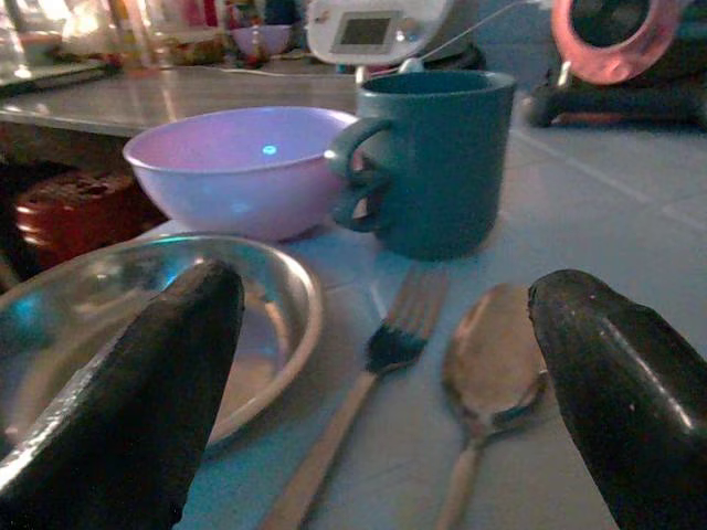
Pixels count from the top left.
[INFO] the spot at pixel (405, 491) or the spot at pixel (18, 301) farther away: The spot at pixel (18, 301).
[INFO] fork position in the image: (381, 358)
